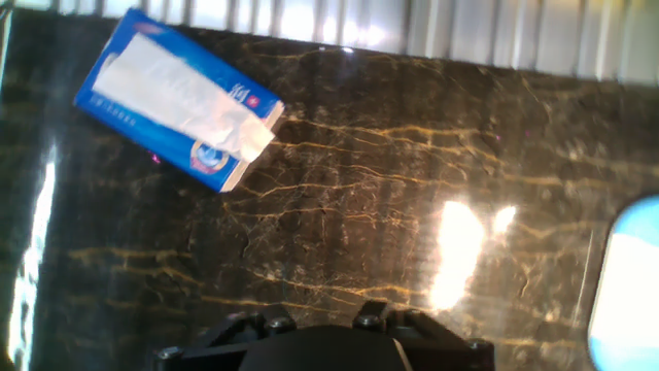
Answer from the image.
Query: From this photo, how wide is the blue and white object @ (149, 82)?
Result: 4in
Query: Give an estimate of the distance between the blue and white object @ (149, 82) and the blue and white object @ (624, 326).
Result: approx 18in
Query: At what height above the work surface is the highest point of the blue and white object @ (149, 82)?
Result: Its top is 2in up.
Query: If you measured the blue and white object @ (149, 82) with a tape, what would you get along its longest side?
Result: It's about 6in long.
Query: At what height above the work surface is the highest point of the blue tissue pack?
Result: Its top is 2in up.
